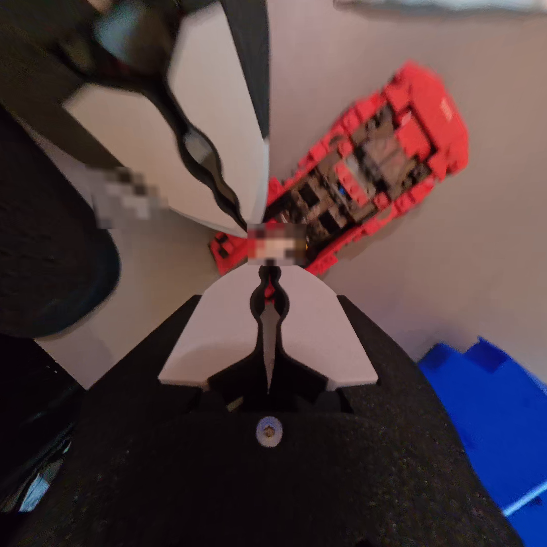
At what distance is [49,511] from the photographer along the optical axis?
0.04m

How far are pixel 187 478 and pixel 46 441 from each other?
1.675 feet

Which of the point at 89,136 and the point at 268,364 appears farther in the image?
the point at 268,364

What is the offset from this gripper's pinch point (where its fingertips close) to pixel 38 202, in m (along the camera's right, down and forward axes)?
(-0.158, -0.039, 0.012)

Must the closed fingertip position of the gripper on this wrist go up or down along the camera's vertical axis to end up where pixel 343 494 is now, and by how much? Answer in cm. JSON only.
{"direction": "down", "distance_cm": 4.9}

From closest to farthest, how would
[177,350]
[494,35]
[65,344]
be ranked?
1. [177,350]
2. [494,35]
3. [65,344]

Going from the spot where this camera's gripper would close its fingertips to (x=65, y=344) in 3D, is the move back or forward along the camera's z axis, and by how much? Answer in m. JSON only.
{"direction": "forward", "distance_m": 0.057}

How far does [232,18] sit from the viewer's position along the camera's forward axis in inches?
2.87

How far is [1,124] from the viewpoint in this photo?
0.15 meters

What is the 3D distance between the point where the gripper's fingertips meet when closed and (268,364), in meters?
0.11

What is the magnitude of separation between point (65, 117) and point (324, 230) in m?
0.14

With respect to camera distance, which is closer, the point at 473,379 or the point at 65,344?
the point at 473,379

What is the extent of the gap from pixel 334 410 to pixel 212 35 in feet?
0.39

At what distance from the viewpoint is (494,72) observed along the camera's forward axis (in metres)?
0.15

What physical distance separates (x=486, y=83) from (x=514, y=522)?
0.38 m

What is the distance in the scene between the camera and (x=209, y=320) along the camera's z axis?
0.271 ft

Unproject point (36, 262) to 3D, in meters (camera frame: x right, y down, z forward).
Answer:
(-0.170, -0.008, 0.165)

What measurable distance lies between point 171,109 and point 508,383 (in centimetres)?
22.1

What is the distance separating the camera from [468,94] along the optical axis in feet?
0.49

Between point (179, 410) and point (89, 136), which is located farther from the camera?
point (89, 136)

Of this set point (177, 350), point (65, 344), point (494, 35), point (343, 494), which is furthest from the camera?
point (65, 344)

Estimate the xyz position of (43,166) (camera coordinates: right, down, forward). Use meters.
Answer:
(-0.158, -0.074, 0.158)

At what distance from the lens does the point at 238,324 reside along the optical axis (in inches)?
3.19

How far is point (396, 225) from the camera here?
0.17 metres

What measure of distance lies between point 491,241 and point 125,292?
0.29 m

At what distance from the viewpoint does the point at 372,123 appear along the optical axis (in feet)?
0.42

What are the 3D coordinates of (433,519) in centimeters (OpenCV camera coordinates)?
(2.7, 4.2, 3.9)
